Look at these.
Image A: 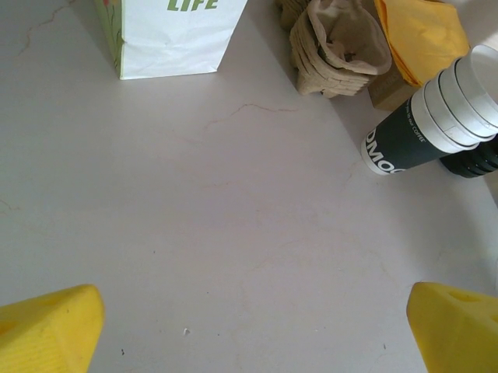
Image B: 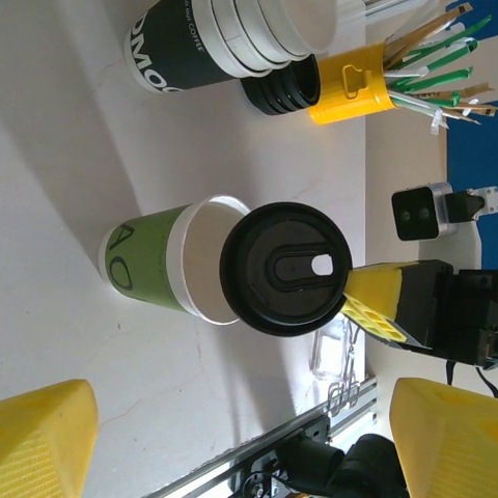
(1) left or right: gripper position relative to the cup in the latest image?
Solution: Right
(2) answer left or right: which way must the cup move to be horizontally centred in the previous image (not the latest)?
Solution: Left
